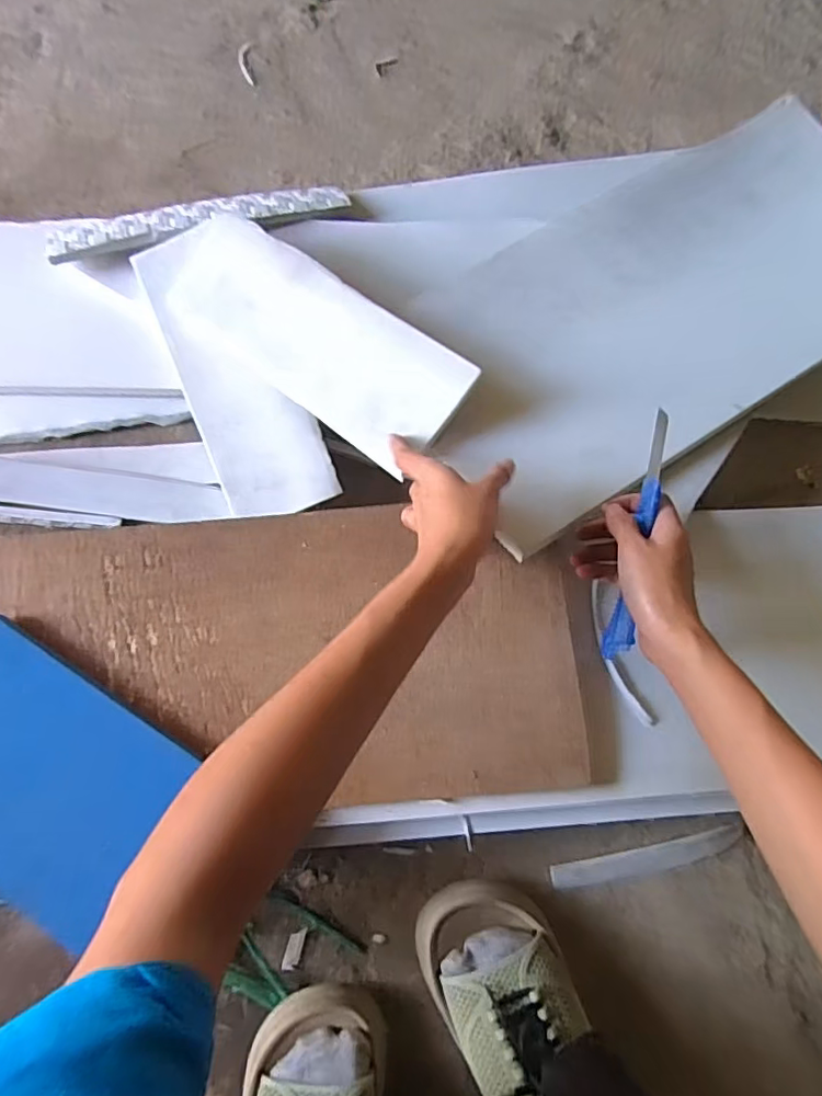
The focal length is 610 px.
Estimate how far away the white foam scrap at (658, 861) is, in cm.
52.2
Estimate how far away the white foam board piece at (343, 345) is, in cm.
51.8
